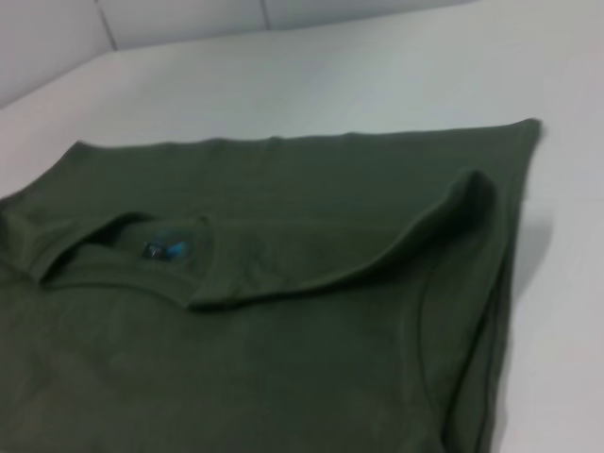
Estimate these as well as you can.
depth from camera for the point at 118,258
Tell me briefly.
Its depth is about 450 mm.
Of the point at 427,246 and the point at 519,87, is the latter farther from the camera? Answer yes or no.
yes
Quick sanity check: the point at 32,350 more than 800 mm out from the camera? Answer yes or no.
no
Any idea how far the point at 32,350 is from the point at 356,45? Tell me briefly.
That's roughly 625 mm.
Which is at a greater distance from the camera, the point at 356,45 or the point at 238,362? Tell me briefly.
The more distant is the point at 356,45.
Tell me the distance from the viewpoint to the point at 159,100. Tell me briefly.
Close to 814 mm.
